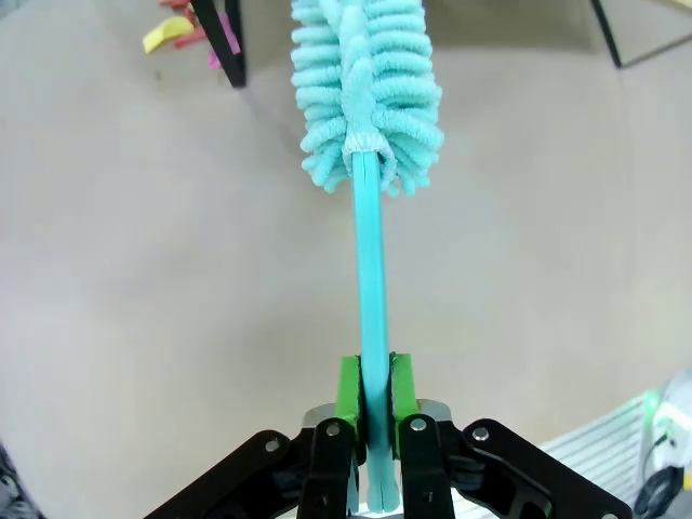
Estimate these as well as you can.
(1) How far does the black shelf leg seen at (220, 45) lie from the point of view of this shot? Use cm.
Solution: 21.1 cm
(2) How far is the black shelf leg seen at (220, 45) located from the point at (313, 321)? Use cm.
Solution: 22.0 cm
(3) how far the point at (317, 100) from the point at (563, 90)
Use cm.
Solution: 31.0 cm
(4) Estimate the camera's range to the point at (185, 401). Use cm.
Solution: 31.5 cm
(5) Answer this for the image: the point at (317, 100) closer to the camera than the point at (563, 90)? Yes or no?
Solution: yes
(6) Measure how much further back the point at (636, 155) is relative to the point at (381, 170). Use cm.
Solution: 19.0 cm
